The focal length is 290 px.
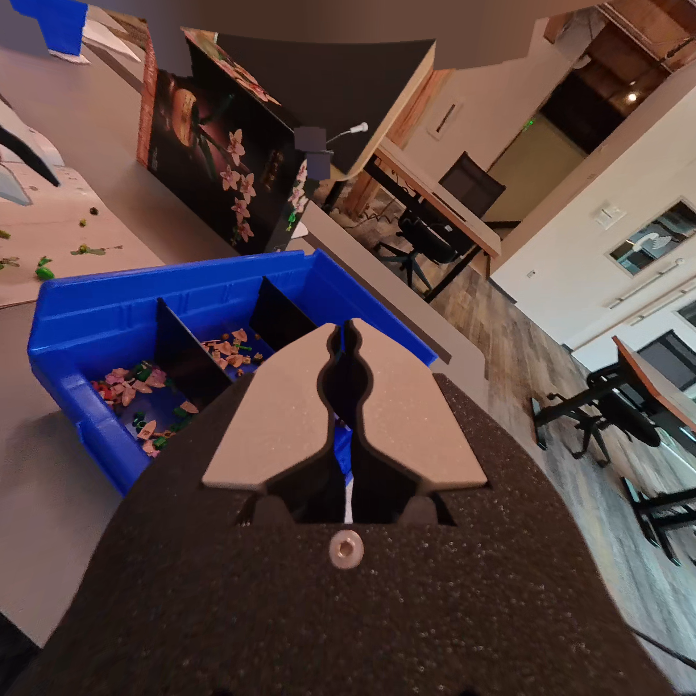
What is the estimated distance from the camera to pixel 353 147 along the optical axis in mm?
436

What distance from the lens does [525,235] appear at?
431.0cm

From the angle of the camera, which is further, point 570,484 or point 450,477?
point 570,484

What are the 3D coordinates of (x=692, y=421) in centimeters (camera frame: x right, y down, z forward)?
(187.6, 39.7, 158.8)

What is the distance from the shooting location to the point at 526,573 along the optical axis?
0.047 metres

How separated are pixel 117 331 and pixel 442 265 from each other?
3829mm

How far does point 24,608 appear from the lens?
0.160 metres

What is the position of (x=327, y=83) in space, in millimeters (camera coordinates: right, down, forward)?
(-29, -380, 419)

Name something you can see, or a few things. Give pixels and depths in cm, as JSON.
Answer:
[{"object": "blue divided bin", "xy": [94, 320], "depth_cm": 20.9}]

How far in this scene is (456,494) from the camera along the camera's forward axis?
2.44 inches

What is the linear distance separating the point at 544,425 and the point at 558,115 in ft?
18.482

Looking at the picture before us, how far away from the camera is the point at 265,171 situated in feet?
1.236

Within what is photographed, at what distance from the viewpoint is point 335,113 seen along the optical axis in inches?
16.88

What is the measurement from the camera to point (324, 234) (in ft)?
2.224

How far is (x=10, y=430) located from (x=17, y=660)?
131 millimetres

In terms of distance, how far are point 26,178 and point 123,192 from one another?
0.093 m

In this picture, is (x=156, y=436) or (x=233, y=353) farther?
(x=233, y=353)

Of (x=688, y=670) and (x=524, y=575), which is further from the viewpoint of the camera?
(x=688, y=670)
